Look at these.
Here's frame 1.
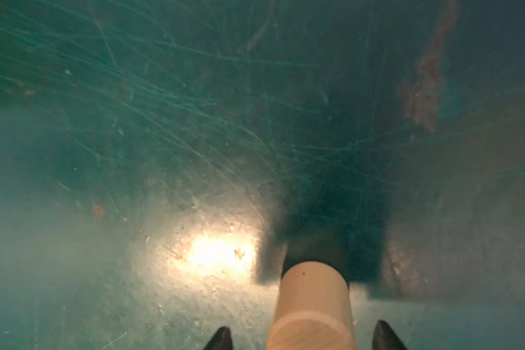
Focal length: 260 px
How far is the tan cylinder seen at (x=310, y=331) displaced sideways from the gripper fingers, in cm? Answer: right by 0.6
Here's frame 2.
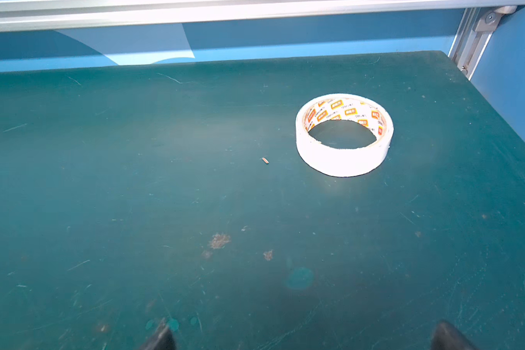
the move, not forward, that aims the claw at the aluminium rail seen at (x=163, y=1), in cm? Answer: left by 15.4, then up by 13.6
